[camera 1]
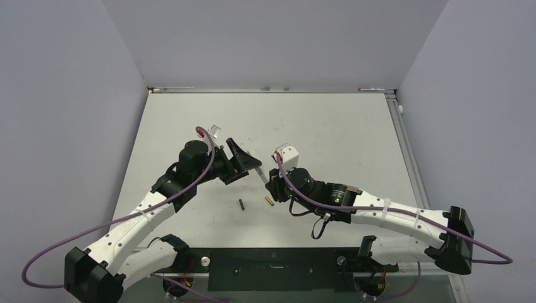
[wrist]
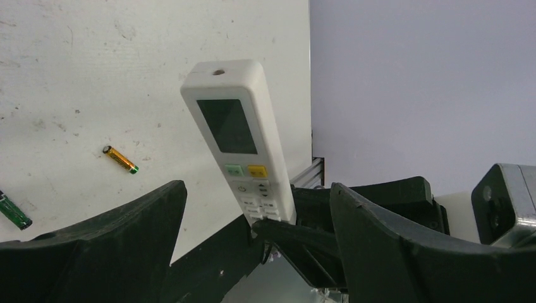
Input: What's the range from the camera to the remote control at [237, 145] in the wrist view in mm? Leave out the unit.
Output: 141
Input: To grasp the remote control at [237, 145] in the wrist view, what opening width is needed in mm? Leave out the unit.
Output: 38
